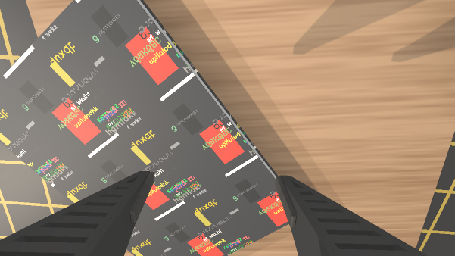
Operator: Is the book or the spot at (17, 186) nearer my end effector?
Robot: book
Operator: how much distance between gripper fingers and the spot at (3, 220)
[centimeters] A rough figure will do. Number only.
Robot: 24
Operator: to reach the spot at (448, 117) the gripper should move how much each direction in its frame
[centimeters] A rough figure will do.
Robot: right by 16, then up by 1, then forward by 7
